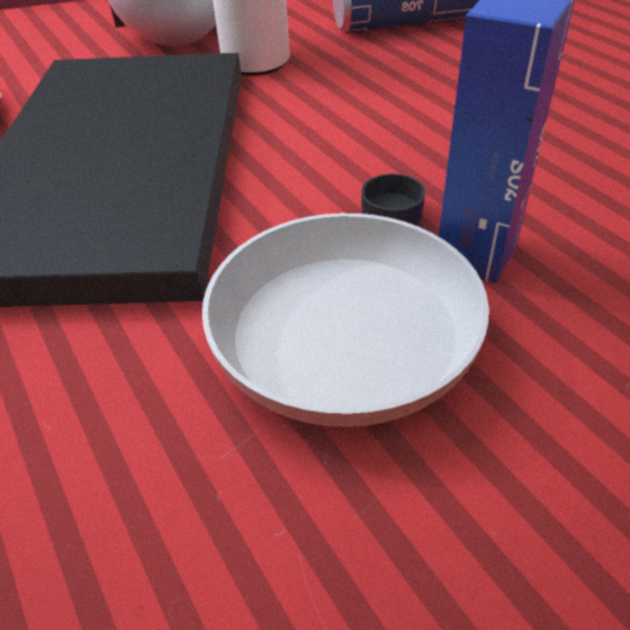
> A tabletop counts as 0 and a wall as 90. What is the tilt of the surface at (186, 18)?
67 deg
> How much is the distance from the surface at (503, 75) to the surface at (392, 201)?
121 mm
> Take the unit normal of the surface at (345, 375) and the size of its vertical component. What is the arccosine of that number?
0 deg
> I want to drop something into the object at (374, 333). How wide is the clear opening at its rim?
118 mm
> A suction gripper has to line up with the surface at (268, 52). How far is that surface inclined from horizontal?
90 deg
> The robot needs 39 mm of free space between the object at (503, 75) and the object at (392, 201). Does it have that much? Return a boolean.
false
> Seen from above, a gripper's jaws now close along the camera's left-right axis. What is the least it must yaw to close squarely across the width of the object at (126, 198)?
2 deg
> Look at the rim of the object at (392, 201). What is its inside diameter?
32 mm
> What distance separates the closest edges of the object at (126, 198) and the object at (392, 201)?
80 mm
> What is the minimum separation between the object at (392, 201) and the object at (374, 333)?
18 mm
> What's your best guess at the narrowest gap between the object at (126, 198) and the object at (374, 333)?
12 mm
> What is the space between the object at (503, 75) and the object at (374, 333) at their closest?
6 mm
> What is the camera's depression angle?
45 deg
